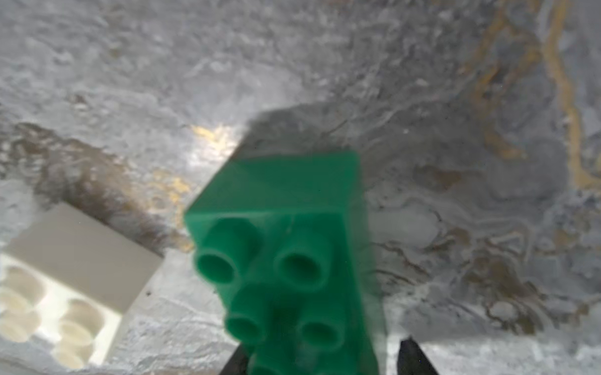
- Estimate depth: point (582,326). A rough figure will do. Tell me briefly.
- Point (582,326) is at a depth of 3 inches.
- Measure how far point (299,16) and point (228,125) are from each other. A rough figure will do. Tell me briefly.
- From point (299,16) to point (228,125) it is 1 inch.
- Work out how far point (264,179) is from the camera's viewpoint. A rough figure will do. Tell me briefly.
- Point (264,179) is at a depth of 3 inches.
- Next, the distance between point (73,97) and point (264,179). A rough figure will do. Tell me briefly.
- Straight-line distance, point (73,97) to point (264,179): 2 inches.
